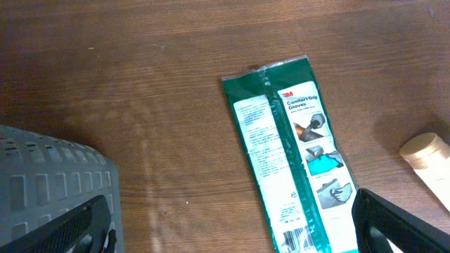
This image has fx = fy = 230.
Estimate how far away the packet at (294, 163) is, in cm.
33.3
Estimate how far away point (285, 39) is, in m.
0.373
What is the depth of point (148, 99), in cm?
37.5
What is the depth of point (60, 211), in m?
0.209
